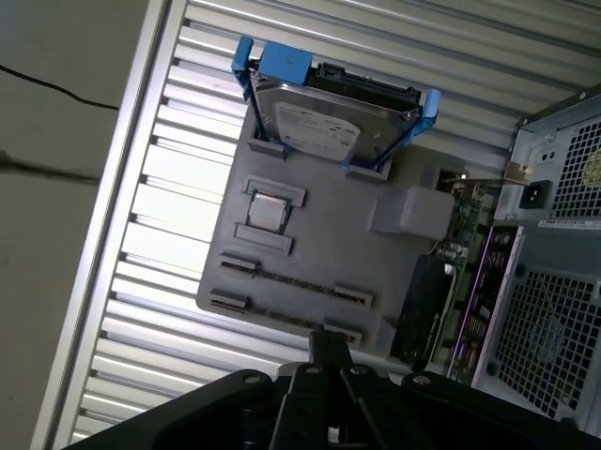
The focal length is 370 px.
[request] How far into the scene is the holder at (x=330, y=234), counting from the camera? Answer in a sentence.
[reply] It's roughly 356mm from the lens.
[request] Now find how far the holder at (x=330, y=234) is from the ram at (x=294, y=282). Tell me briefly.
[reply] Roughly 57mm.
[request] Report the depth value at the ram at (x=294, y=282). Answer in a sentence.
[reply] It's about 353mm away.
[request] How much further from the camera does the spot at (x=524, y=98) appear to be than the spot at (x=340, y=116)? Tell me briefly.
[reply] by 131mm
